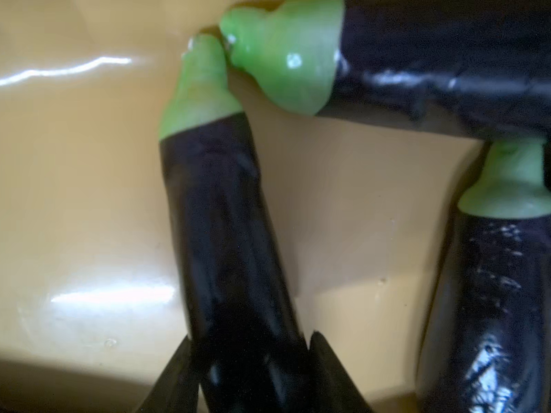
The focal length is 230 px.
Give me the range from the camera to the point at x=131, y=345.
A. 5 cm
B. 2 cm
C. 10 cm
D. 1 cm
=> C
Taking 30 cm as the threshold, is the point at x=378, y=207 beyond it from the camera?
A. Yes
B. No
=> B
Tell me how far into the scene the point at x=159, y=339 sits, measured from the camera.
A. 10 cm
B. 17 cm
=> A
Who is nearer to the camera, the point at x=289, y=135 or the point at x=226, y=398?
A. the point at x=289, y=135
B. the point at x=226, y=398
=> B
